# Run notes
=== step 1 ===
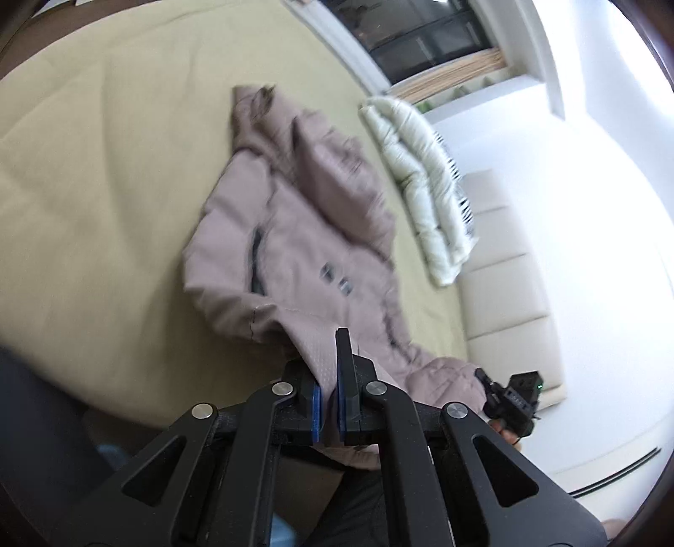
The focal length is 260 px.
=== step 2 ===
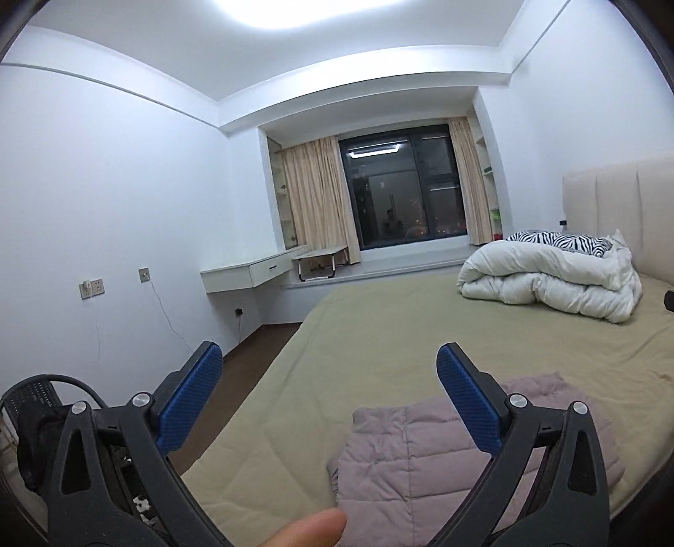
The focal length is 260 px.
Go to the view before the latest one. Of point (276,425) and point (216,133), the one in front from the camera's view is point (276,425).
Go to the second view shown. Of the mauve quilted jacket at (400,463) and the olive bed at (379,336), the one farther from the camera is the olive bed.
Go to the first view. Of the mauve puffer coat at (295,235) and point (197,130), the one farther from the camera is the mauve puffer coat at (295,235).
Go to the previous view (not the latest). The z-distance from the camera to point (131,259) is 6.2 inches.
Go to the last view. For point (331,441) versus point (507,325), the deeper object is point (507,325).
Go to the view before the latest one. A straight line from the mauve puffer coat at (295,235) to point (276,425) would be 11.1 inches long.
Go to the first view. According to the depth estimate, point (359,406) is 2.9 inches from the camera.
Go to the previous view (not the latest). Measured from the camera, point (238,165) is 10.7 inches away.
